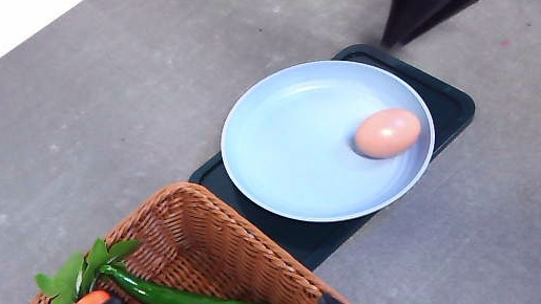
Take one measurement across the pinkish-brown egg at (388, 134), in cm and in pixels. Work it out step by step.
Real span ≈ 4.7 cm
Edge pixels: (380, 111), (395, 155)
Apparent span = √((395 - 380)² + (155 - 111)²) = 46 px
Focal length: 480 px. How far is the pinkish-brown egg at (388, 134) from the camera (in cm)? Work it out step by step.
Distance = focal length · real span / apparent span = 480 · 4.7 / 46 = 49.0 cm
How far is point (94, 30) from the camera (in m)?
0.711
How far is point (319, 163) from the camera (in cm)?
48.3
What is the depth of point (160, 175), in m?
0.529
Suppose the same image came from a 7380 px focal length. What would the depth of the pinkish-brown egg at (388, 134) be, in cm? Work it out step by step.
Distance = focal length · real span / apparent span = 7380 · 4.7 / 46 = 754.0 cm
